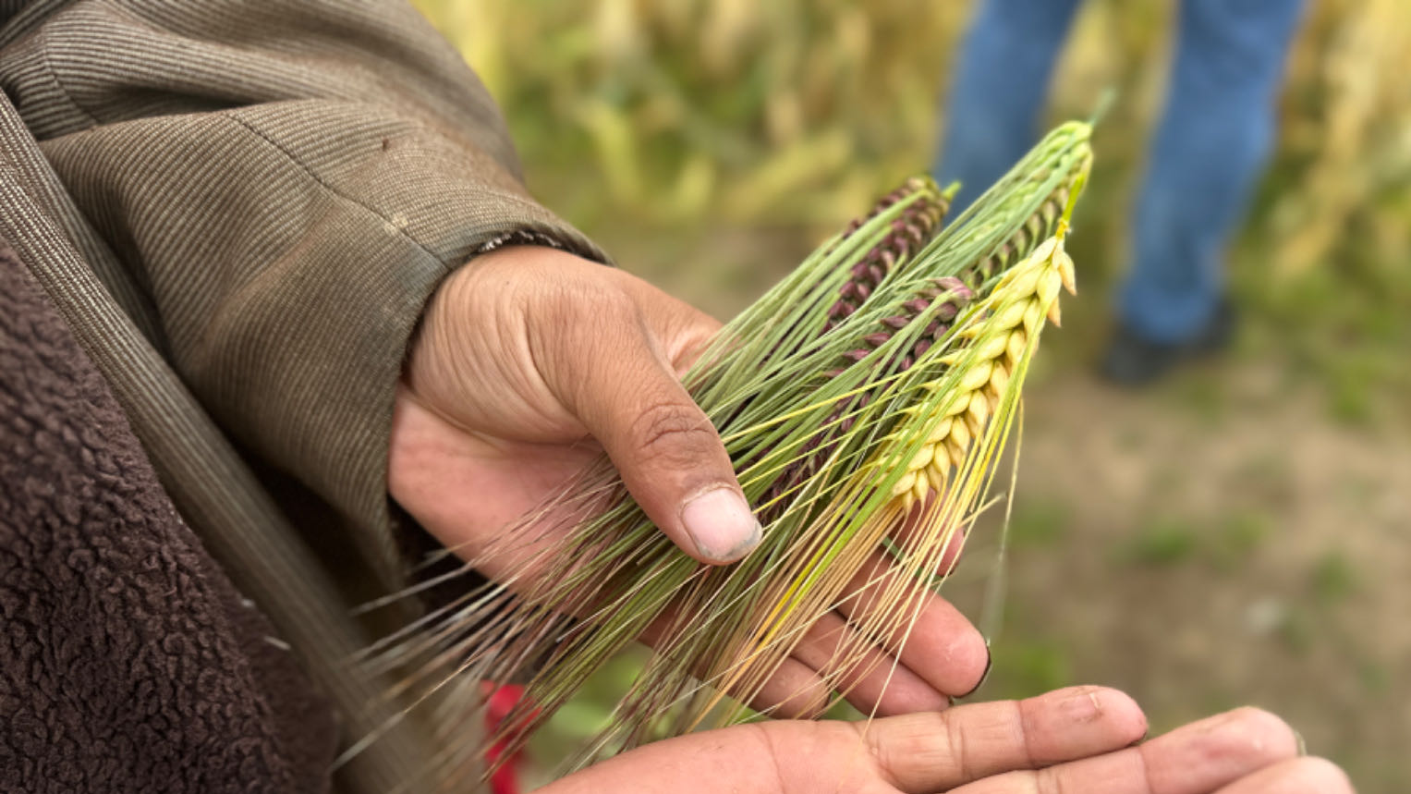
| lens-to-dark shoe @ column 1163, row 354 distance | 2.04 metres |
| which nearer the spot at pixel column 307, row 287 or the spot at pixel column 1293, row 416 | The spot at pixel column 307, row 287 |
| range to the spot at pixel column 1157, row 199 | 1.91 metres |
| the spot at pixel column 1220, row 180 distance from lens | 1.86 metres |
| measured distance the spot at pixel column 1157, row 199 to the dark shoe @ column 1163, row 354 | 0.22 metres |
| line length the spot at pixel column 1220, row 180 to the spot at pixel column 307, row 287 | 1.28 metres |
